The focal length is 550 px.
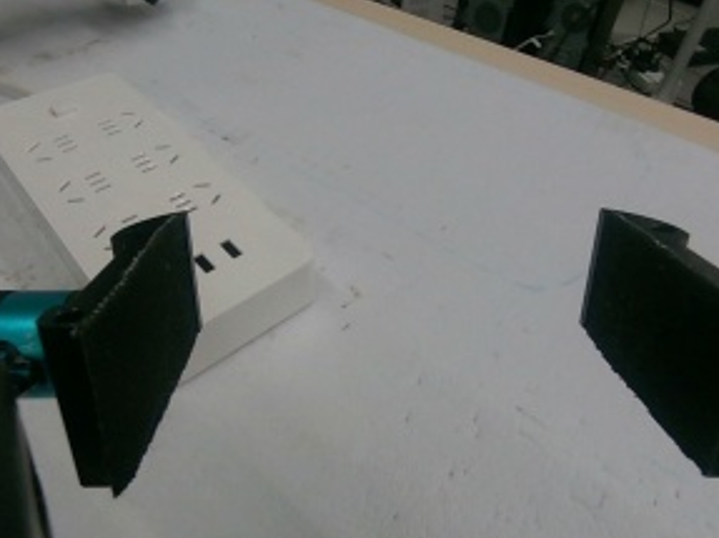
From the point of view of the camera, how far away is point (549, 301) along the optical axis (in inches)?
10.74

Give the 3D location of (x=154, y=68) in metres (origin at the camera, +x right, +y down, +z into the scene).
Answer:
(-0.156, -0.153, 0.411)

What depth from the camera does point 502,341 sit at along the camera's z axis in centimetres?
25.4

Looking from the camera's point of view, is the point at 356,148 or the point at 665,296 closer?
the point at 665,296

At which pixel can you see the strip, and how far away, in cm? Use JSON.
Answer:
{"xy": [141, 173], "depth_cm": 27.7}

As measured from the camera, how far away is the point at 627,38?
1.92 m

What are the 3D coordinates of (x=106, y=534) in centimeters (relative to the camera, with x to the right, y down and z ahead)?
(-8.9, 9.4, 18.8)

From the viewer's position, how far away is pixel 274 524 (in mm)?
194

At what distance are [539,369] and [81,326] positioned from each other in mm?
215

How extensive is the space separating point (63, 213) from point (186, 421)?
119mm

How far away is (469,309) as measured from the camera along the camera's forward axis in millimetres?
267

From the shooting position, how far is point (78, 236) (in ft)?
0.81

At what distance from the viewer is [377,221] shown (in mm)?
306

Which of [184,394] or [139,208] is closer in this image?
[184,394]

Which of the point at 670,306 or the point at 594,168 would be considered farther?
the point at 594,168

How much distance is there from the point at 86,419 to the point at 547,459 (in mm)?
191

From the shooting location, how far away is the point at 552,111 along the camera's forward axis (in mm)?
394

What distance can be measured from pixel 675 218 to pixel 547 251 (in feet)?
0.29
